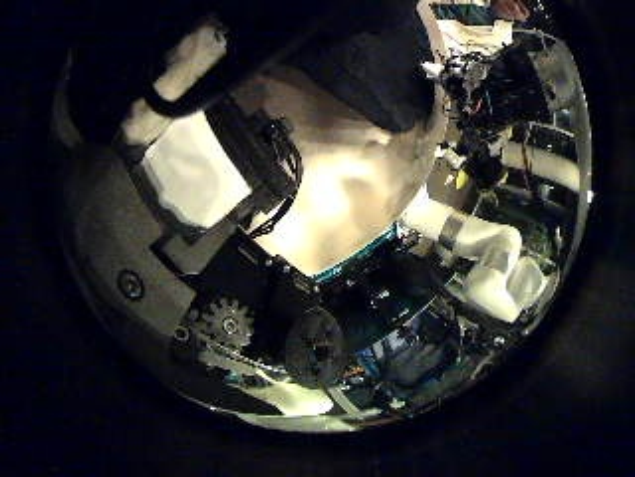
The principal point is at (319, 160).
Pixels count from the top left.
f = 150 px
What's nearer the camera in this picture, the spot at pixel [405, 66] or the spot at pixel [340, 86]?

the spot at pixel [340, 86]

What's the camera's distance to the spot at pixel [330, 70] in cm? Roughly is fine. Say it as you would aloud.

seventeen centimetres

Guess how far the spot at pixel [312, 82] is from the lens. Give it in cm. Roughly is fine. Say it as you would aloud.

seventeen centimetres

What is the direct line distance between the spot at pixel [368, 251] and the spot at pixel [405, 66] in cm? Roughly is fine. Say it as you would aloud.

forty-three centimetres

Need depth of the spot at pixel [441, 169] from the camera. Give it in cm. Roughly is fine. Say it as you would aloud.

one hundred sixty centimetres

